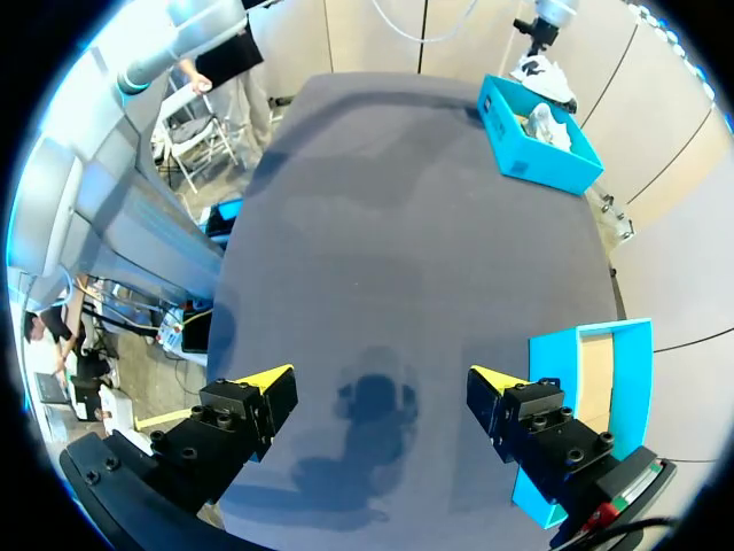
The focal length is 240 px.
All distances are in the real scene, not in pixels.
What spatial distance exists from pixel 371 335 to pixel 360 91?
2.612 ft

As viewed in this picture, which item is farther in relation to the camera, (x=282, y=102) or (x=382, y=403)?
(x=282, y=102)

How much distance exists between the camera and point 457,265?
449 millimetres

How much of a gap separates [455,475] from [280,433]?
33.4 cm

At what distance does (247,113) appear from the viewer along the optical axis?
967 millimetres

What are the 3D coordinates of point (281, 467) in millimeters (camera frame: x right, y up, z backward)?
(-192, -351, -326)

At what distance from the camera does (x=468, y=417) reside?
363mm

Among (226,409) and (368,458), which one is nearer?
(226,409)

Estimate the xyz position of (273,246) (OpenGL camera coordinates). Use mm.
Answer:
(-226, 75, -460)

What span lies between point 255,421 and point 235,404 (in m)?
0.011

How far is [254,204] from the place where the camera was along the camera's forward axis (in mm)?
493

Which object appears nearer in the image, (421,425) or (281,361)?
(421,425)

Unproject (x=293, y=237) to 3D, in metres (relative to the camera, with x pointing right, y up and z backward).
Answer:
(-0.184, 0.093, -0.466)

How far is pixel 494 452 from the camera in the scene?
0.337m

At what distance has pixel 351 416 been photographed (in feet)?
1.201

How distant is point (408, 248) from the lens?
1.504 ft

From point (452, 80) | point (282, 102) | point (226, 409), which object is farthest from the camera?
point (282, 102)

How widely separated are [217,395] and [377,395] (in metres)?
0.354

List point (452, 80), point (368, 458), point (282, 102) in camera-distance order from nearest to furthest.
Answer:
point (368, 458)
point (452, 80)
point (282, 102)

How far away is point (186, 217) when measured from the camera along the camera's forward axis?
585mm

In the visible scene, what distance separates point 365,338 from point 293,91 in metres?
2.470

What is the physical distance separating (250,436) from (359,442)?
0.366 m

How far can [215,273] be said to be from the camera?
2.485 feet
